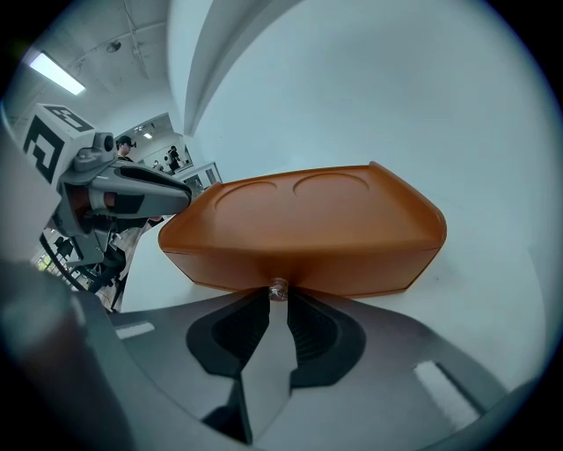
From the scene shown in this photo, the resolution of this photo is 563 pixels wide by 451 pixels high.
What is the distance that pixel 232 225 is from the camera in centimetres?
12.2

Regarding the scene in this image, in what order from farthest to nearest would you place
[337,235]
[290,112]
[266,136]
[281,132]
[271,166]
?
1. [271,166]
2. [266,136]
3. [281,132]
4. [290,112]
5. [337,235]

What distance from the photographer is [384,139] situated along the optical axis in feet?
0.778

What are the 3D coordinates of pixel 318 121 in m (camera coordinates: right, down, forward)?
(0.113, -0.317, 0.342)

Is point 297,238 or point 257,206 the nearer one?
point 297,238

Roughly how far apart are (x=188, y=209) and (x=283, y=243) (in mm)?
128

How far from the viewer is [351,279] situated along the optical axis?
0.321 feet

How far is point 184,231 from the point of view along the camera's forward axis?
11.7 centimetres

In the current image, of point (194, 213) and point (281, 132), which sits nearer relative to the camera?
point (194, 213)

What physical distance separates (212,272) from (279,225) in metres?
0.082

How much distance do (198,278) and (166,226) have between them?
67 mm

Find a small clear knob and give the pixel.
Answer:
(278,288)

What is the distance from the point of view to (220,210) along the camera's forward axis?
5.40 inches

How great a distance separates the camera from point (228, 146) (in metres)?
1.000

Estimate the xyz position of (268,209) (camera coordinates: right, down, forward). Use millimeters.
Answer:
(-12, -14, 121)

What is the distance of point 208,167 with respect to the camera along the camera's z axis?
157.4 centimetres

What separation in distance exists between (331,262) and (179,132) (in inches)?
146.44

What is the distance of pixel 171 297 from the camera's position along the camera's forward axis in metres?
0.131
